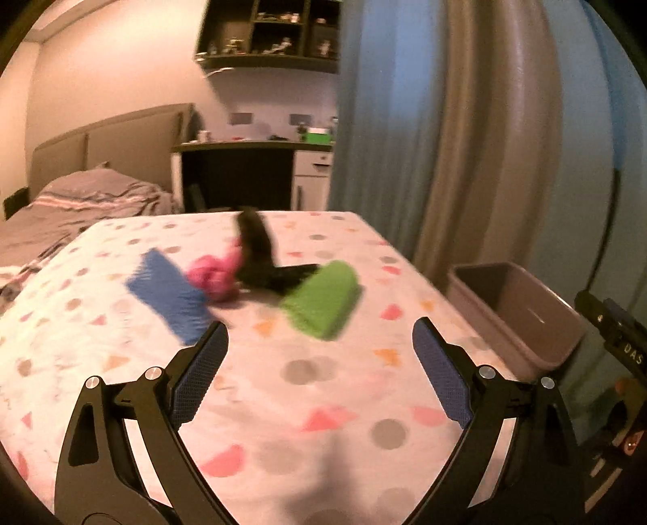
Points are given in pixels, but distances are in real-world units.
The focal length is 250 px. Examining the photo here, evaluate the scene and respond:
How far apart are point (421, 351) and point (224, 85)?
78.19 inches

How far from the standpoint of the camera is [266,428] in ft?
0.511

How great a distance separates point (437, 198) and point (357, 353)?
42.7cm

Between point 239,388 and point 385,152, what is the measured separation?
783 mm

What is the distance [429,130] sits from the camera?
504mm

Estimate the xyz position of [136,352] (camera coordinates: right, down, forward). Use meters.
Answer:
(-0.193, 0.100, 0.190)

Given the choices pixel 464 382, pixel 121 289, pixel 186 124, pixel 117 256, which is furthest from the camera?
pixel 186 124

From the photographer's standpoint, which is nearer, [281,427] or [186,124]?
[281,427]

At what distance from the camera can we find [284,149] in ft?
4.215

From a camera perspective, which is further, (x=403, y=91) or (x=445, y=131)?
(x=403, y=91)

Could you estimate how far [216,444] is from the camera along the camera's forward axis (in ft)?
0.441

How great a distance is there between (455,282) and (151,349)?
38.8 cm

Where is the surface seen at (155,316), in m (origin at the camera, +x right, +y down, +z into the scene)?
(-0.199, 0.071, 0.244)

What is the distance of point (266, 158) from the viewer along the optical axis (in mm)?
1335

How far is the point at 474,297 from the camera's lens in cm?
27.5

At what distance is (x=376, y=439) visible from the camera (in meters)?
0.154

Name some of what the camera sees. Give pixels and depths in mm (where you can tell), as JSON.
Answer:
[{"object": "bed", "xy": [81, 198]}, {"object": "patterned tablecloth", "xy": [307, 388], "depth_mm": 197}, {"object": "blue cloth", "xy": [168, 297], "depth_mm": 255}, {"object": "green folded cloth", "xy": [326, 299], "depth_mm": 273}, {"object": "dark desk", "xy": [243, 170], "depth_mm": 1406}]

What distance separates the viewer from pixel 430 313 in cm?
30.3
